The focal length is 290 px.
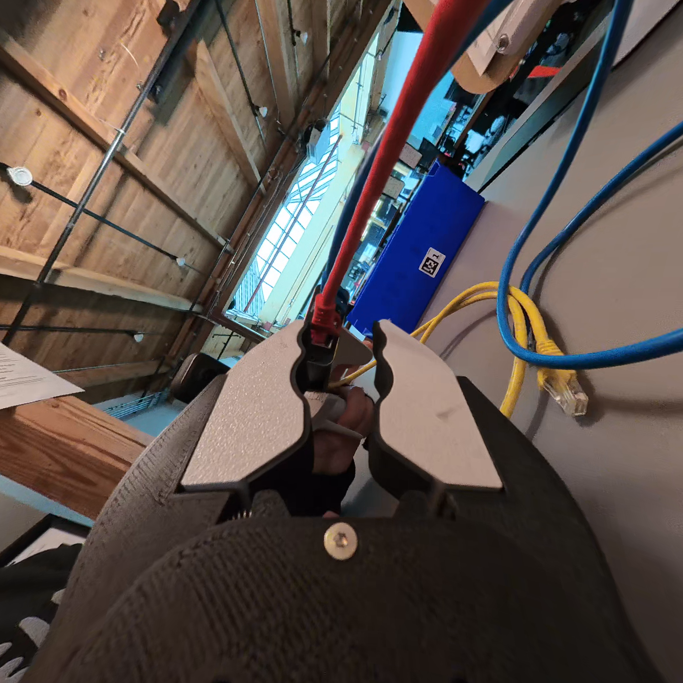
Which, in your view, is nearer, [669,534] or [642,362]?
[669,534]

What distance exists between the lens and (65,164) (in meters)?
2.351

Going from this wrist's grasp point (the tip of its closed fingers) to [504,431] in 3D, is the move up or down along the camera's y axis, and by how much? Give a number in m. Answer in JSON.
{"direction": "down", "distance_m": 0.032}

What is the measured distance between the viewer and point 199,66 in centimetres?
289.6

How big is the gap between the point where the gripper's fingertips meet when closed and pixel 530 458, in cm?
9.6

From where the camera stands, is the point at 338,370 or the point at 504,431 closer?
the point at 504,431

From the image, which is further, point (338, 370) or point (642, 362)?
point (338, 370)

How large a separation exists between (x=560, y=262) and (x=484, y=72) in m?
0.262

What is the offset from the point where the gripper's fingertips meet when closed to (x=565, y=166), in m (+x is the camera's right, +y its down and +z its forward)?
(0.145, -0.105, 0.041)

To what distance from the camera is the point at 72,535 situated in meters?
0.631

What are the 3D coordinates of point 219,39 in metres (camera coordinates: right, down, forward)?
(-1.326, -3.279, 3.110)

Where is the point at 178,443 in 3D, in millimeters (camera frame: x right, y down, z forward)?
(-40, 25, 71)

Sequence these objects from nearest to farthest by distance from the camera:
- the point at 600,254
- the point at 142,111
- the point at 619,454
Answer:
the point at 619,454 < the point at 600,254 < the point at 142,111

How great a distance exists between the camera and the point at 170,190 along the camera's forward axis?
3.205 m

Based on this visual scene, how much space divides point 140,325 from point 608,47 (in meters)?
5.099

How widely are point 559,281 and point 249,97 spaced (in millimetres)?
5258

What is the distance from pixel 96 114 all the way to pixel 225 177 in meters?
2.150

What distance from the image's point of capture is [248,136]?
438.2cm

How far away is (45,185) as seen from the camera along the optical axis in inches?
90.24

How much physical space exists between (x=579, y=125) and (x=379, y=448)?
0.712 feet

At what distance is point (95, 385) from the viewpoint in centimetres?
358.7

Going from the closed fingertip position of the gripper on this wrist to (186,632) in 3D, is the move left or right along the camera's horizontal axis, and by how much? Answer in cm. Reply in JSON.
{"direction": "left", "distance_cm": 2.2}

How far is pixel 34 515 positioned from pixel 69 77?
3.463m

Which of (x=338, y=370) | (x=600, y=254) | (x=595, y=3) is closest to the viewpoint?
(x=600, y=254)

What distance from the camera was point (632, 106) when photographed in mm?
218

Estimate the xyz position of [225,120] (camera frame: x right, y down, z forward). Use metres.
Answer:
(-1.444, -2.758, 3.575)

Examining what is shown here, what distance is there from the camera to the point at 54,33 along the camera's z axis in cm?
193.1
